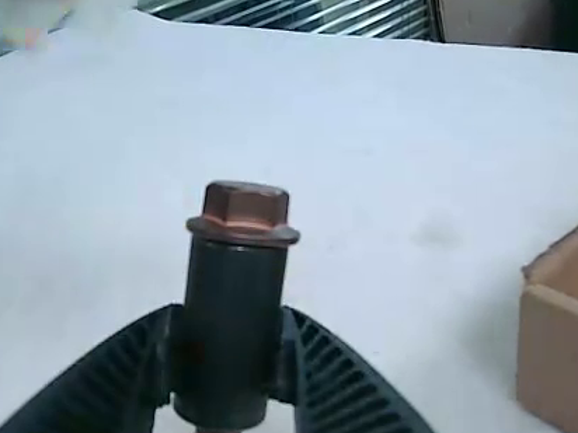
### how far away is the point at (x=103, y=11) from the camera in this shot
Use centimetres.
That's 11.0 centimetres.

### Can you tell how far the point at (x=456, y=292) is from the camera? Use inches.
The camera is 8.9 inches from the point at (x=456, y=292).

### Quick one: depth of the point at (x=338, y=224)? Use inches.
I'd estimate 10.7 inches.

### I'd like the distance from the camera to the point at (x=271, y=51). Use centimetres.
About 50.3 centimetres.

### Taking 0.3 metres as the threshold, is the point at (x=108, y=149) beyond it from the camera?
Yep.

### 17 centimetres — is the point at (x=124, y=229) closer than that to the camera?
Nope.

